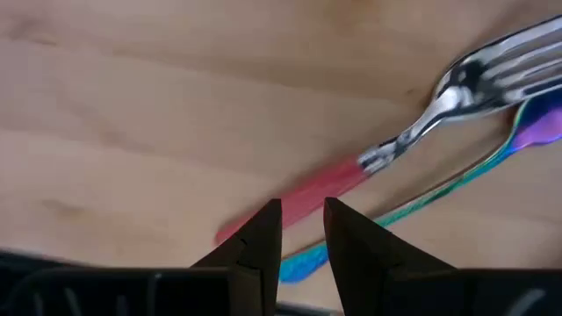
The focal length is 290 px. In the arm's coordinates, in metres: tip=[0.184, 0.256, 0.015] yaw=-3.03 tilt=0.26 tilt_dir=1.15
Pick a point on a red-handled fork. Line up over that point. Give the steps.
Red-handled fork: pixel (369, 162)
Going straight down, the gripper lands at: (309, 168)
Error right in the image ≈ 0.026 m
Error up in the image ≈ 0.006 m
Image right, in the arm's axes = (cos(yaw), sin(yaw)) = (cos(-3.03), sin(-3.03)) = (-0.994, -0.111)
Image up, in the arm's axes = (-sin(yaw), cos(yaw)) = (0.111, -0.994)
Move = error right × image right + error up × image up = 0.026 × (-0.994, -0.111) + 0.006 × (0.111, -0.994) = (-0.025, -0.009) m
Goal = tip + move = (0.184, 0.256) + (-0.025, -0.009) = (0.159, 0.247) m
Distance to move = √((-0.025)² + (-0.009)²) = 0.027 m
Already lined up (within 0.02 m)? 0.027 ≥ 0.02, so no
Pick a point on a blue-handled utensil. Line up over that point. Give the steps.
Blue-handled utensil: pixel (440, 190)
Going straight down, the gripper lands at: (309, 168)
Error right in the image ≈ 0.059 m
Error up in the image ≈ -0.006 m
Image right, in the arm's axes = (cos(yaw), sin(yaw)) = (cos(-3.03), sin(-3.03)) = (-0.994, -0.111)
Image up, in the arm's axes = (-sin(yaw), cos(yaw)) = (0.111, -0.994)
Move = error right × image right + error up × image up = 0.059 × (-0.994, -0.111) + (-0.006) × (0.111, -0.994) = (-0.059, -0.001) m
Goal = tip + move = (0.184, 0.256) + (-0.059, -0.001) = (0.125, 0.255) m
Distance to move = √((-0.059)² + (-0.001)²) = 0.059 m
Already lined up (within 0.02 m)? 0.059 ≥ 0.02, so no
